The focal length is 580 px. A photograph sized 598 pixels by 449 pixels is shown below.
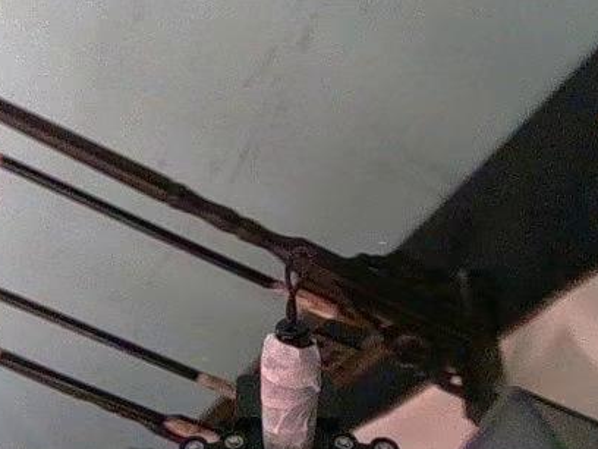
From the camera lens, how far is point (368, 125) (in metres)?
0.44

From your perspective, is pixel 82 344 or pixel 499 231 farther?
pixel 82 344

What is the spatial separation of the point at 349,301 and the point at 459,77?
0.633ft

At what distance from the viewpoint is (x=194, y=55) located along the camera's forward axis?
0.41 meters

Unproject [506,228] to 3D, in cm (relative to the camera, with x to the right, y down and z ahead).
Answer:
(13.5, 0.2, 38.6)

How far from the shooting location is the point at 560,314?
0.31 meters

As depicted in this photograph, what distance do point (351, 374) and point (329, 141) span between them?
180mm

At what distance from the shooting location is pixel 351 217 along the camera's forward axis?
0.51m

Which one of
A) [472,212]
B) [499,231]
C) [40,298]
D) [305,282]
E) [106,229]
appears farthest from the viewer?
[40,298]

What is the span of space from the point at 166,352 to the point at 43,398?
0.26m

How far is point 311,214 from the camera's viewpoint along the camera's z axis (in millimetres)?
514

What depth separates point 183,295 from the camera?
61.6cm

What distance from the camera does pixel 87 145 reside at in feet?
0.90

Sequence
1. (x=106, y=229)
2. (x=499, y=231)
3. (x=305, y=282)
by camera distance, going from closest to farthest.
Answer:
1. (x=305, y=282)
2. (x=499, y=231)
3. (x=106, y=229)

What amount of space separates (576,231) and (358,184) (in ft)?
0.63

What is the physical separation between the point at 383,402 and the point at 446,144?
0.20m

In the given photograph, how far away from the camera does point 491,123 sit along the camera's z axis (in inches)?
16.93

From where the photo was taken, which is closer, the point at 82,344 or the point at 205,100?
the point at 205,100

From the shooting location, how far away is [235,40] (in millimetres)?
401

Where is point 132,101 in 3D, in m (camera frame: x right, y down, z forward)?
(-0.132, -0.097, 0.445)

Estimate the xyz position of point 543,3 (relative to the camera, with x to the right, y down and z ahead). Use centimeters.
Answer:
(15.2, -13.8, 36.6)

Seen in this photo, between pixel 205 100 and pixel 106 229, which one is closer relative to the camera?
pixel 205 100

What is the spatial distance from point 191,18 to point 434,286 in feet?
0.79
